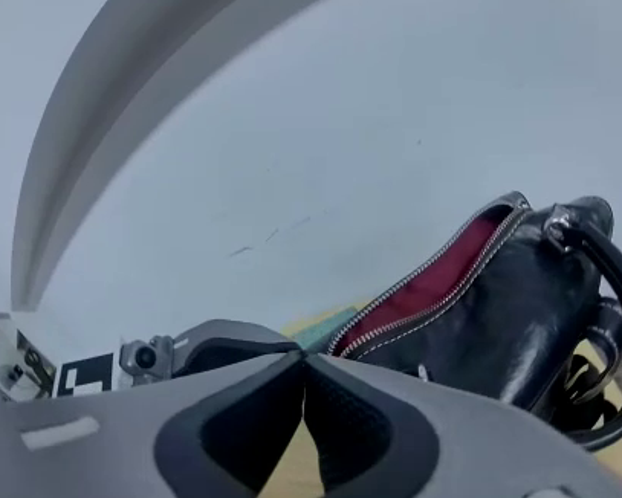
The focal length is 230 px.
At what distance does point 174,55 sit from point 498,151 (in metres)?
0.62

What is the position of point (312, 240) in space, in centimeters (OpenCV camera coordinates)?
(0.3, -1.8, 49.8)

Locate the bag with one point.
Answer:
(534, 301)

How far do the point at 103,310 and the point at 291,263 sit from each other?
3.106 feet

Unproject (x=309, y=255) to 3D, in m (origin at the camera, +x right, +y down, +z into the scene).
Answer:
(-0.003, 0.016, 0.520)

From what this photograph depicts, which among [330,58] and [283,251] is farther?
[283,251]

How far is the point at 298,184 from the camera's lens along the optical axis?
43.3 centimetres

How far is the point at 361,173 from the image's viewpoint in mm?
407

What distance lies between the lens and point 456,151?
35.7 cm

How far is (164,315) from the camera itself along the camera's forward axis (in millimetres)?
722

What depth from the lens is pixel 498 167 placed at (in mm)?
355

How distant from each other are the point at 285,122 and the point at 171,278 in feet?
1.77

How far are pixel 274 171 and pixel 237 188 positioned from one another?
0.09 metres

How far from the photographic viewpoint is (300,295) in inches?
23.21

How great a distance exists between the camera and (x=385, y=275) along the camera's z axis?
1.734 feet

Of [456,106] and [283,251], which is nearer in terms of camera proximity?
[456,106]

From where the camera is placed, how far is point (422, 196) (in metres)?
0.41

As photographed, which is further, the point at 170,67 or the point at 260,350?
the point at 170,67
